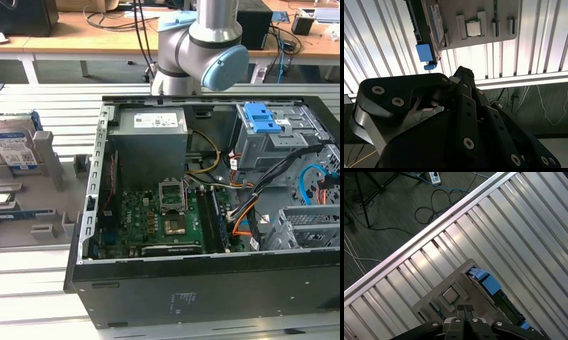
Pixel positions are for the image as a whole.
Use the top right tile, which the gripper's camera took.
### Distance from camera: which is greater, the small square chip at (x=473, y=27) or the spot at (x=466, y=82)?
small square chip at (x=473, y=27)

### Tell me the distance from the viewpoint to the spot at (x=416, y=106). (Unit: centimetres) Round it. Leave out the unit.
10

